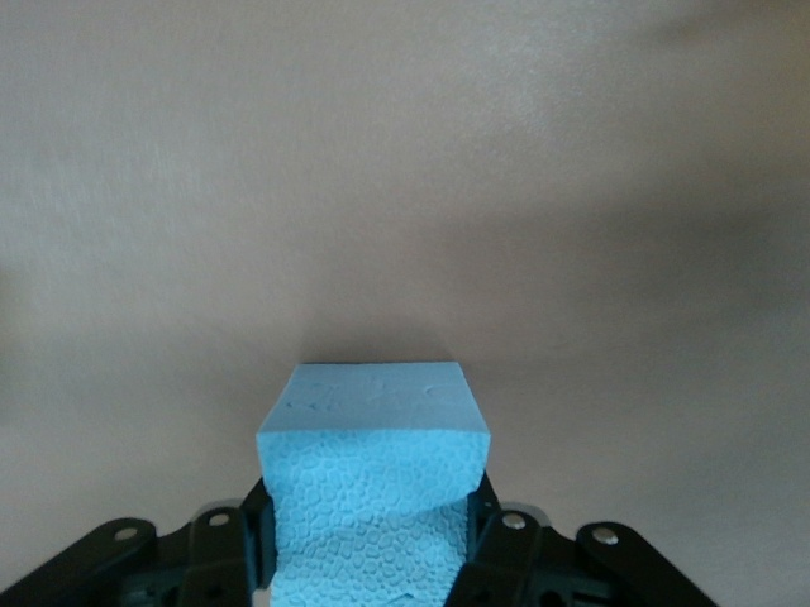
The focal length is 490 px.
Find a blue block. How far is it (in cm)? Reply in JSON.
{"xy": [372, 449], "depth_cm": 12.4}
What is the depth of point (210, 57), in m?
0.160
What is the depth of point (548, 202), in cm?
17.3
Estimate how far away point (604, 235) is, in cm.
17.6
